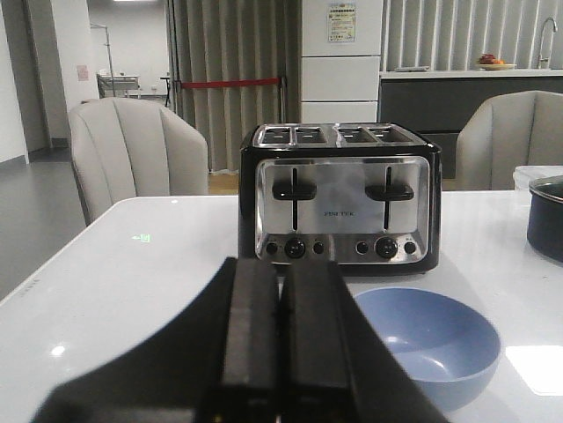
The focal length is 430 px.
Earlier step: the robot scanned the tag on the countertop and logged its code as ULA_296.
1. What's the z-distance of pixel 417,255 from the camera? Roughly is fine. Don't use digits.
Fifty-four centimetres.
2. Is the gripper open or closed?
Closed
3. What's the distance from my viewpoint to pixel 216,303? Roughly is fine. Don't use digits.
Nine centimetres.
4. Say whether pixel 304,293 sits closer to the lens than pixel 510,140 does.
Yep.
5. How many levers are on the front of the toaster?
Two
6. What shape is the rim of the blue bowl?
Round
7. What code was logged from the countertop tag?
ULA_296
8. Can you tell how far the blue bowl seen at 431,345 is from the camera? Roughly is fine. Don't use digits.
Forty-one centimetres.
